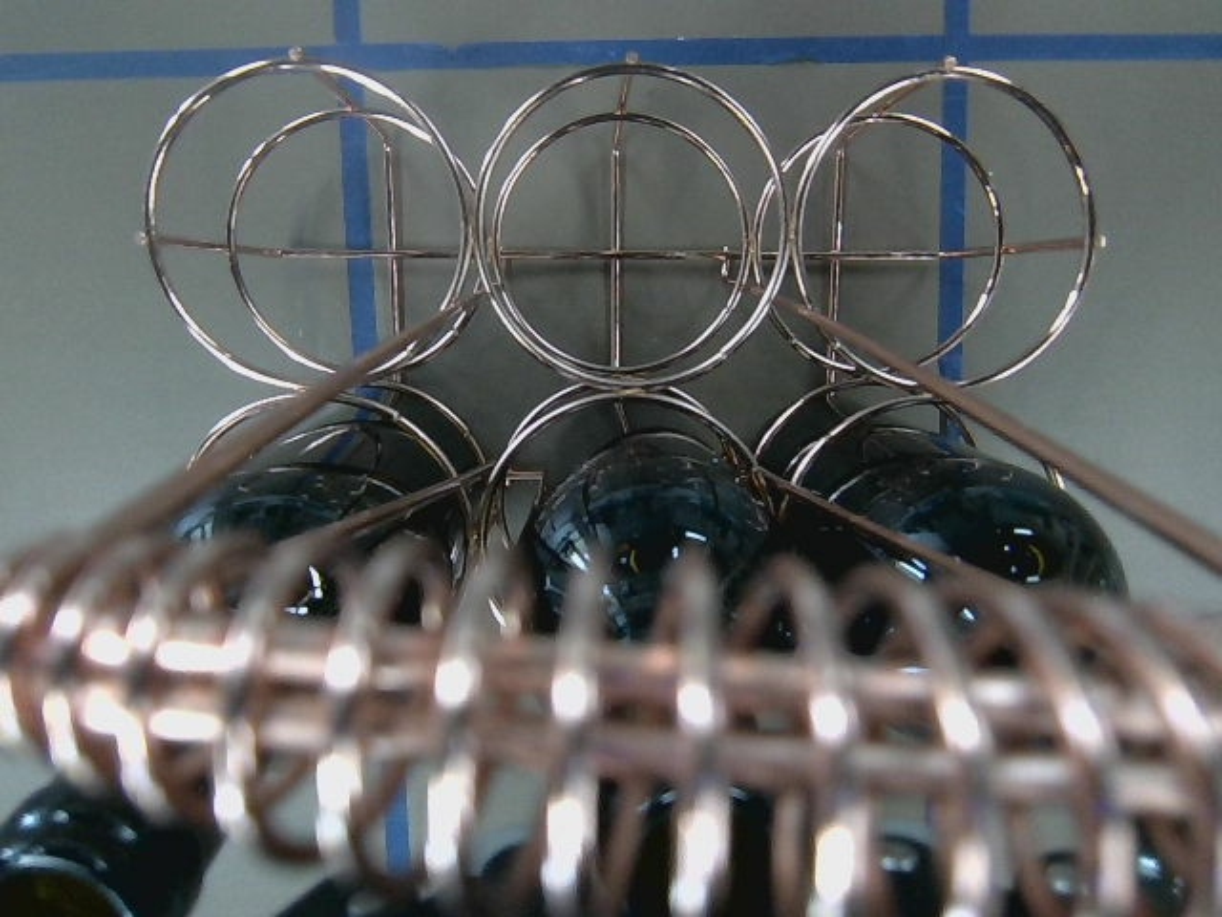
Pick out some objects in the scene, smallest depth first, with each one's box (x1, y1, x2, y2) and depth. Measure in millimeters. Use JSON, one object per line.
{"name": "dark glass bottle", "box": [0, 779, 220, 917], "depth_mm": 111}
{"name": "metal wire bottle rack", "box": [0, 53, 1222, 915], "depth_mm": 118}
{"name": "dark glass bottle", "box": [771, 424, 1127, 653], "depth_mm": 197}
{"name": "dark glass bottle", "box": [525, 432, 769, 640], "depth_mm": 210}

